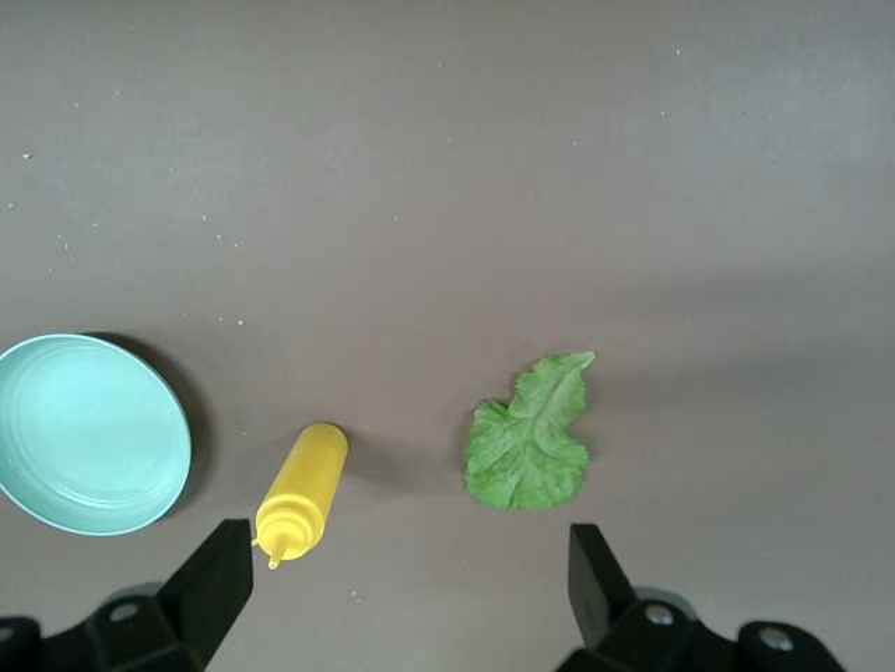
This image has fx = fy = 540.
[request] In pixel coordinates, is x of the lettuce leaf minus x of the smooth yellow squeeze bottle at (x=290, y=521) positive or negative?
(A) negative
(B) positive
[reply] B
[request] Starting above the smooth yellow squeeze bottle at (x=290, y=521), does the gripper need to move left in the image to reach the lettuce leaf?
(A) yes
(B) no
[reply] B
